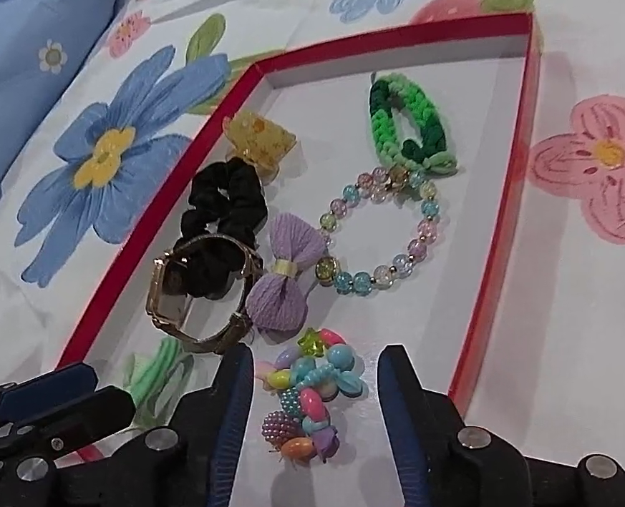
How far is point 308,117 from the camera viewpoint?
0.916 feet

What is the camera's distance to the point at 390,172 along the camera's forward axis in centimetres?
20.5

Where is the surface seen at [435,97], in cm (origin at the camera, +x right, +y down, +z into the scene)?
(6.9, -8.6, 22.8)

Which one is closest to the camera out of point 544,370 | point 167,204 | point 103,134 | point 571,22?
point 544,370

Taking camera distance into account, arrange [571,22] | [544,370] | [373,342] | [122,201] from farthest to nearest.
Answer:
[122,201]
[571,22]
[373,342]
[544,370]

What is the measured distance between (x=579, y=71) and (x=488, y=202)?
0.10m

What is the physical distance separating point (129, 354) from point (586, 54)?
0.996ft

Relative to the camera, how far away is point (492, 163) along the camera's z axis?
0.19m

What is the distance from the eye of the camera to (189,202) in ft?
0.88

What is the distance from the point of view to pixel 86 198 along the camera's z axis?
36.8 centimetres

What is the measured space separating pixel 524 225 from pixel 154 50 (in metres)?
0.45

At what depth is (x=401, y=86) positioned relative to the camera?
0.752 ft

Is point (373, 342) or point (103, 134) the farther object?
point (103, 134)

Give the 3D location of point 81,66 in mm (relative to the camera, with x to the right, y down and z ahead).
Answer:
(-343, -275, 546)

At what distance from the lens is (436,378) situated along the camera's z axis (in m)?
0.15

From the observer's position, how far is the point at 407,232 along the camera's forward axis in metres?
0.19

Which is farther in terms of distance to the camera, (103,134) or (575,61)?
(103,134)

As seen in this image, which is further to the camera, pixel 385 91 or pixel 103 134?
pixel 103 134

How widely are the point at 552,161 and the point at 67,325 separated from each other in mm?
310

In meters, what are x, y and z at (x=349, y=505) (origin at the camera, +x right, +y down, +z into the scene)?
(0.013, 0.088, 0.136)

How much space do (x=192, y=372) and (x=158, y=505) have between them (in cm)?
15.0

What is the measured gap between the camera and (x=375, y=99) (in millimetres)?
239

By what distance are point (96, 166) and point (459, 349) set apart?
37.6cm
